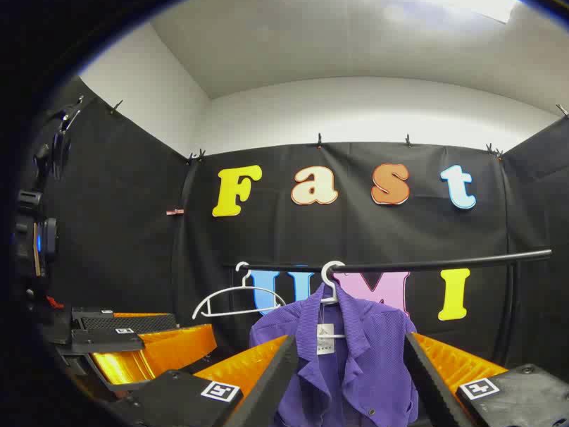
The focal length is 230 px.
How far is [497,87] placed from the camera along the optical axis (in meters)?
1.297

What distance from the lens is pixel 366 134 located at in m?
1.519

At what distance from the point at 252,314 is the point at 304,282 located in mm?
311

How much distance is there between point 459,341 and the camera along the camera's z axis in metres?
0.607

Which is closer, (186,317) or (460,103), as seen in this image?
(186,317)

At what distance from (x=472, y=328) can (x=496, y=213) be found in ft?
2.295

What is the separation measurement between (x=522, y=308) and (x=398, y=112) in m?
1.845

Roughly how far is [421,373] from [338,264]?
371mm

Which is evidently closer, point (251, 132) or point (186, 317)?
point (186, 317)

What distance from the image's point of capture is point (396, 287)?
31.34 inches

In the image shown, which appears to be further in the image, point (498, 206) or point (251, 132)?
point (251, 132)

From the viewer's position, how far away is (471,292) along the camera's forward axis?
67.7cm

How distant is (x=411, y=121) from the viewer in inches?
57.91

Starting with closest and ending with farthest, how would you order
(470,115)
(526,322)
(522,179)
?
1. (526,322)
2. (522,179)
3. (470,115)

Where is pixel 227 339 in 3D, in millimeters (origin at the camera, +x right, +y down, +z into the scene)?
(-327, 672, 921)

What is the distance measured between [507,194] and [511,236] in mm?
309

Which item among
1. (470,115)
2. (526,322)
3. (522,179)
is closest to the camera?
(526,322)

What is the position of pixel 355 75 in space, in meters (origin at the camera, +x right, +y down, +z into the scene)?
(0.576, -1.631, 1.812)

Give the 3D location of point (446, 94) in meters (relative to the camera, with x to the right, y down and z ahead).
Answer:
(1.473, -1.463, 1.530)

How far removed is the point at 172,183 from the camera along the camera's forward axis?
118.6cm

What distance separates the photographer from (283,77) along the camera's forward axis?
193.6 centimetres

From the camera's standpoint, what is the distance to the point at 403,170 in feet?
3.298

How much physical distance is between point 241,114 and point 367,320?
6.996ft
